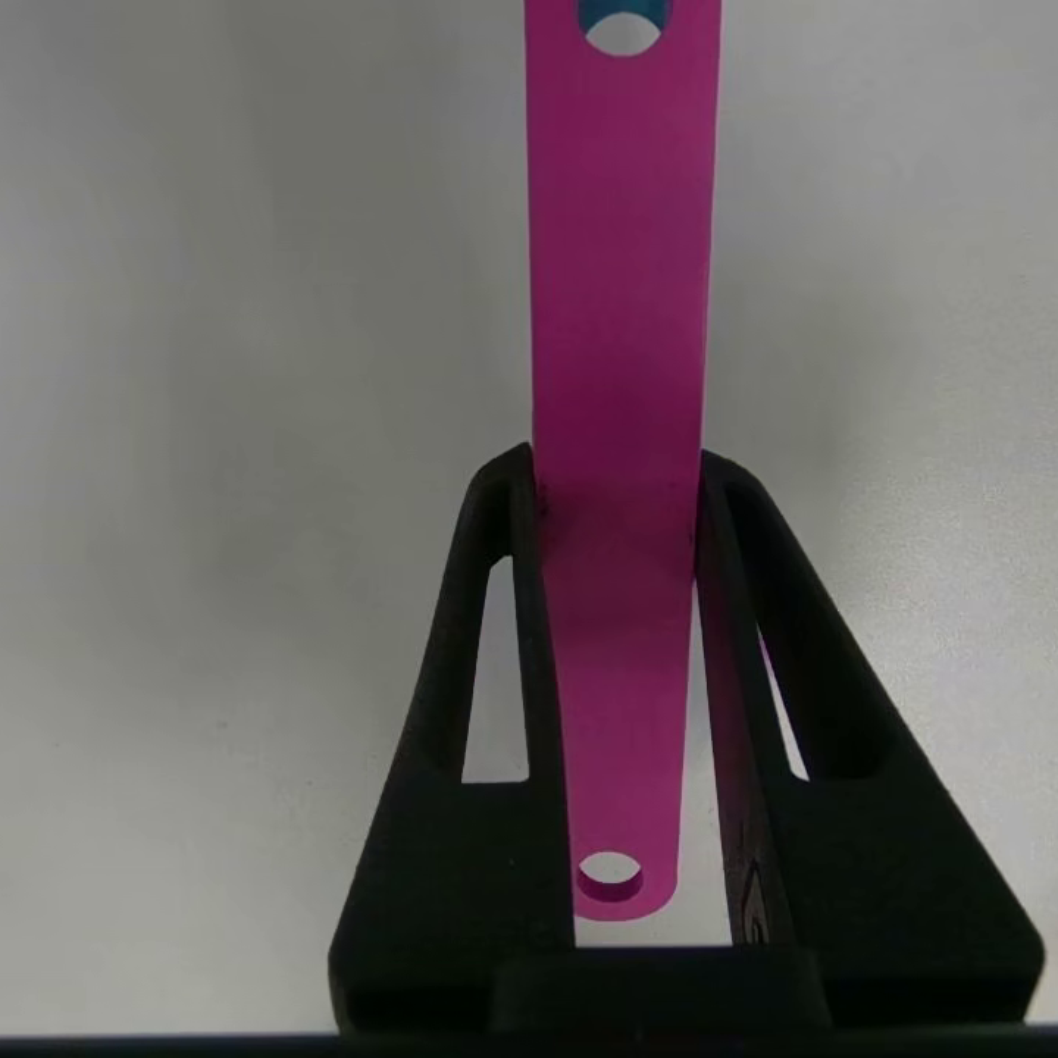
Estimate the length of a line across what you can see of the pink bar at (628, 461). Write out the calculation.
Actual size ≈ 2.0 cm
Edge pixels: (534, 461), (700, 461)
Size in the image = 700 - 534 = 166 px
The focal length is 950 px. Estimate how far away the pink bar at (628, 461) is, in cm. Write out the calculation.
Depth = focal length · actual size / size in the image = 950 · 2.0 / 166 = 11.4 cm
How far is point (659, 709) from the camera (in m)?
0.127
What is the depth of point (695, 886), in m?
0.167
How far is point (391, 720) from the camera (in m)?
0.161
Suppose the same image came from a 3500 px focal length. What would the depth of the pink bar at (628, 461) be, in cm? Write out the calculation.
Depth = focal length · actual size / size in the image = 3500 · 2.0 / 166 = 42.2 cm
